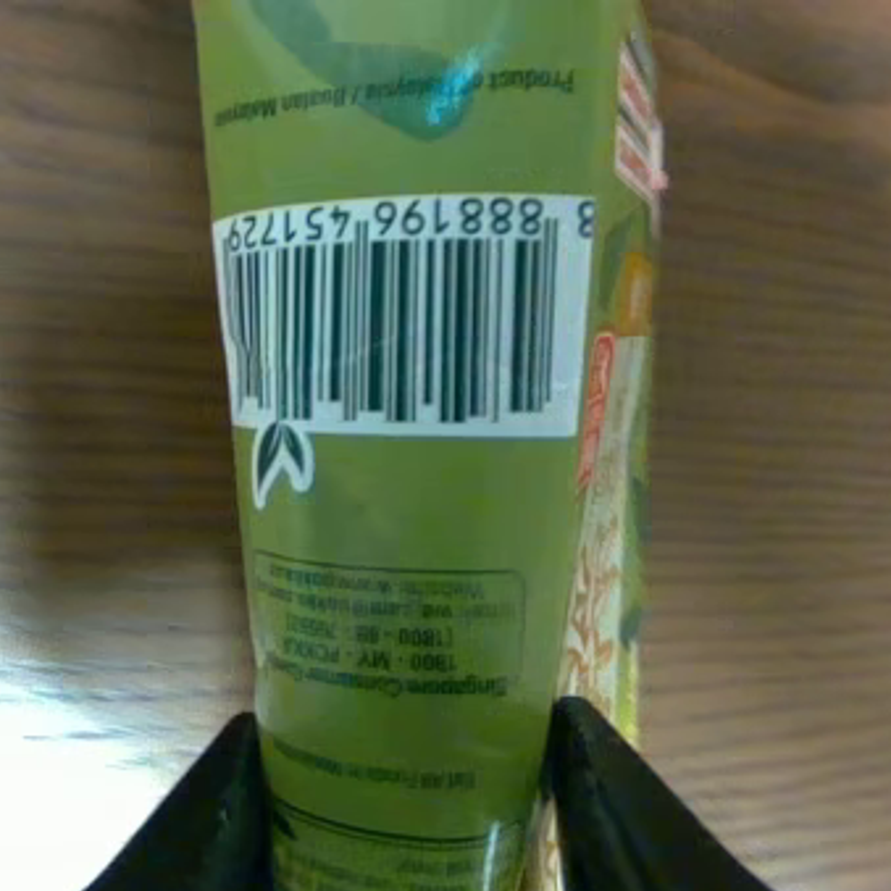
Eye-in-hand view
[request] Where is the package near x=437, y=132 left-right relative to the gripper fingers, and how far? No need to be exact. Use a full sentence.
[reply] The left/right displacement of the package near x=437, y=132 relative to the tool tip is 4 mm to the right.
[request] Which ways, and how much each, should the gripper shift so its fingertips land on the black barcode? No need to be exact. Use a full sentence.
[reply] In the end effector's own frame, reaching the black barcode takes a move of 1 mm to the right, 51 mm up and 0 mm forward.
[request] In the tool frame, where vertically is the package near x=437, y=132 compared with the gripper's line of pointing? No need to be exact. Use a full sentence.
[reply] To bring the jaws onto the package near x=437, y=132 vertically in the wrist view, the gripper should travel 67 mm up.
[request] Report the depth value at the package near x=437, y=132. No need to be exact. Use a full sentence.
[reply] The package near x=437, y=132 has a depth from the camera of 71 mm.
